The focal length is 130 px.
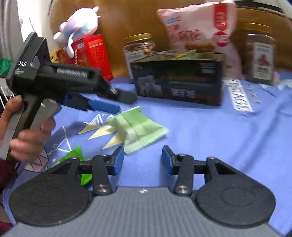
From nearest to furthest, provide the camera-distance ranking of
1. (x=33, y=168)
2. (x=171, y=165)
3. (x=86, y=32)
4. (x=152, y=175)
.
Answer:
(x=171, y=165) < (x=152, y=175) < (x=33, y=168) < (x=86, y=32)

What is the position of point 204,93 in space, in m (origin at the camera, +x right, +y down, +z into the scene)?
(0.112, -0.042, 0.223)

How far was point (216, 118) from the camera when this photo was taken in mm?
187

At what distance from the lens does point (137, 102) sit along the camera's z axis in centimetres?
29.4

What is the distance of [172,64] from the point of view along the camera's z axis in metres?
0.23

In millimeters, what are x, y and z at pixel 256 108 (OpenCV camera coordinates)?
(206, -15, 179)

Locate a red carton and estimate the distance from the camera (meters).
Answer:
(91,53), 0.412 meters

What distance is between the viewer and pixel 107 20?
1.383ft

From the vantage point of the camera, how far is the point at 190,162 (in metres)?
0.08

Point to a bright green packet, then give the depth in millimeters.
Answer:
[76, 151], 179 millimeters

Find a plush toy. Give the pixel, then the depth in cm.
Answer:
(78, 29), 35.2 cm

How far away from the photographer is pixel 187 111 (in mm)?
217

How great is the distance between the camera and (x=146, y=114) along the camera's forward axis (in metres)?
0.24

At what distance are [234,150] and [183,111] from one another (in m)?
0.11

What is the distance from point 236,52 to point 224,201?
0.38m

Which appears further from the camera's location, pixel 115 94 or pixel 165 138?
pixel 165 138

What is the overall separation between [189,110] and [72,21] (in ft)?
1.52

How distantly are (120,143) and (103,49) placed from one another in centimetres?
41.2

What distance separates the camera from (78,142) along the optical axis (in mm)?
219

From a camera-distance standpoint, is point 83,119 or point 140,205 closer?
point 140,205
